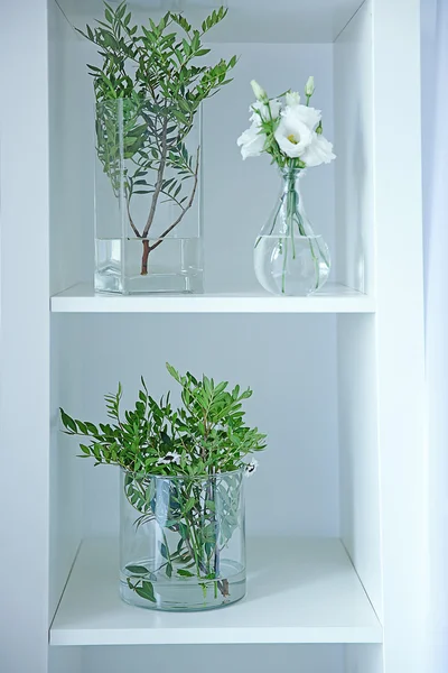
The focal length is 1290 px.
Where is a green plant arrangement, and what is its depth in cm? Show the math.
Location: (179, 490)
Opposite edges: (168, 365), (186, 609)
Span in the image = √((186 − 168)² + (609 − 365)²) = 245 px
True span ≈ 26.1 cm
Depth = focal length × true span ÷ span in the image = 1290 × 26.1 ÷ 245 = 137.4 cm
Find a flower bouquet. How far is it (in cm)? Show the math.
Location: (289, 219)
Opposite edges: (285, 93), (294, 293)
Span in the image = √((294 − 285)² + (293 − 93)²) = 200 px
True span ≈ 20.9 cm
Depth = focal length × true span ÷ span in the image = 1290 × 20.9 ÷ 200 = 134.8 cm
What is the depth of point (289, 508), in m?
1.637
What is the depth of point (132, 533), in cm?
139.2
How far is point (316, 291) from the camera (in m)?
1.386
